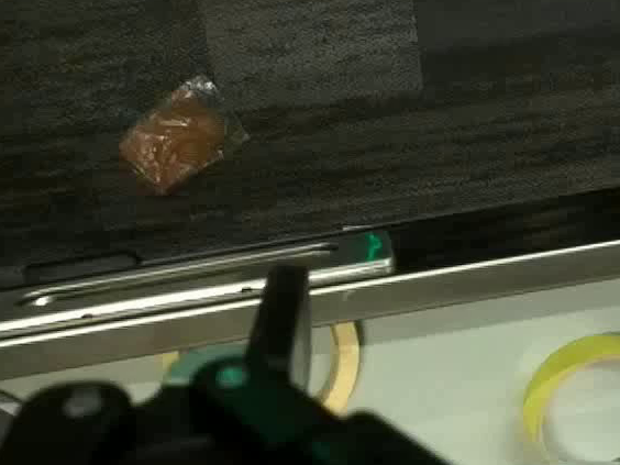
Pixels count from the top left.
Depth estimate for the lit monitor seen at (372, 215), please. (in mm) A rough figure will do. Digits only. not in view
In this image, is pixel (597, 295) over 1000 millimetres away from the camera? no
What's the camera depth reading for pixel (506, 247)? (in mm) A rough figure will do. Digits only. 370
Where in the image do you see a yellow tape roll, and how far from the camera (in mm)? (607, 401), 447 millimetres
